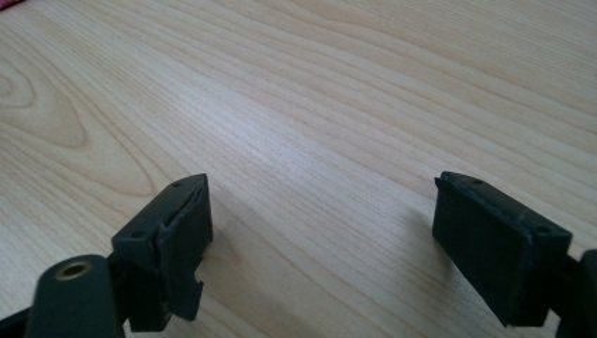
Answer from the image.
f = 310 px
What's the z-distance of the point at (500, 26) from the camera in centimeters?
16.4 cm
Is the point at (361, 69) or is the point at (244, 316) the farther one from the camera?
The point at (361, 69)
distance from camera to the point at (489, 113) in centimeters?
13.8 cm
